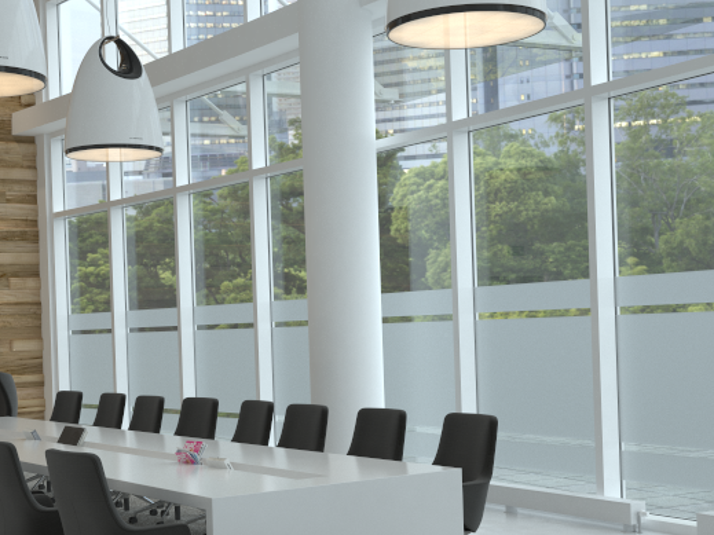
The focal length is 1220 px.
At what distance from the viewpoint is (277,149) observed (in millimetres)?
12890

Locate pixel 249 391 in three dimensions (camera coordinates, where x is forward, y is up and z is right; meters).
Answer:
(13.29, -1.36, -1.18)

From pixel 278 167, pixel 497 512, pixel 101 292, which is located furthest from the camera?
pixel 101 292

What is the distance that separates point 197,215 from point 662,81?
266 inches

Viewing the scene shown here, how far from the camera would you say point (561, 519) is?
919 cm

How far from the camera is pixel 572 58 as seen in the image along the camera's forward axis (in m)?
9.53

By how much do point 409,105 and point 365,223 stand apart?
123 centimetres

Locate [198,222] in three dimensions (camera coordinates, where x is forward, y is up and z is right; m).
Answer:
(14.12, 0.53, -1.84)

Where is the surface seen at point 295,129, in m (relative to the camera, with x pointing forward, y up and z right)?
(12.63, 1.41, -0.64)

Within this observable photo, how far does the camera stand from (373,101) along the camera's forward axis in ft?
36.0

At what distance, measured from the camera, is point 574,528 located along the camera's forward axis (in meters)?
8.75

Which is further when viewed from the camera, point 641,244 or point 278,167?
point 278,167

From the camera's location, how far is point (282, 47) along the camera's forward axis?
12.2m

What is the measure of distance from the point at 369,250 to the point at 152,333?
5028 millimetres

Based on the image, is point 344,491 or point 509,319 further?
point 509,319

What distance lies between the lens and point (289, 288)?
12706 mm

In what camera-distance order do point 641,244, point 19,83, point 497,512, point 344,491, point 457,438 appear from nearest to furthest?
point 344,491 → point 457,438 → point 19,83 → point 641,244 → point 497,512

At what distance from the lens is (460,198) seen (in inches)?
411

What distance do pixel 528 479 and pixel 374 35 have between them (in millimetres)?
4399

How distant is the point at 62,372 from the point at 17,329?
856 millimetres

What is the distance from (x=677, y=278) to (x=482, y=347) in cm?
215

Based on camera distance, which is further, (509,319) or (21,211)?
(21,211)

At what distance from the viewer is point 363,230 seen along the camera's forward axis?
35.2 ft
